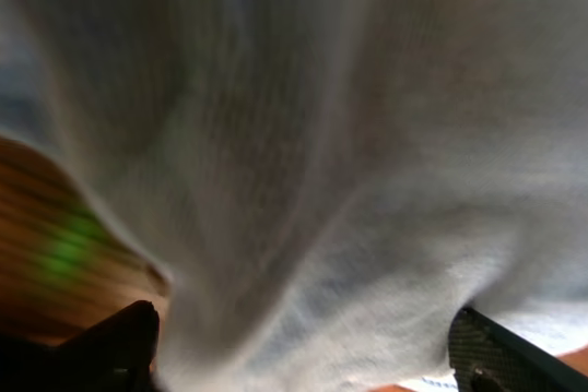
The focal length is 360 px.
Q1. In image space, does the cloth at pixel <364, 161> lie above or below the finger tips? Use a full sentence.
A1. The cloth at pixel <364, 161> appears above the finger tips in the shot.

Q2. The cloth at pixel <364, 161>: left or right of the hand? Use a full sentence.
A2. The side of the gripper that the cloth at pixel <364, 161> is on is the right.

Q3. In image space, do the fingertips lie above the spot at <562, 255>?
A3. No.

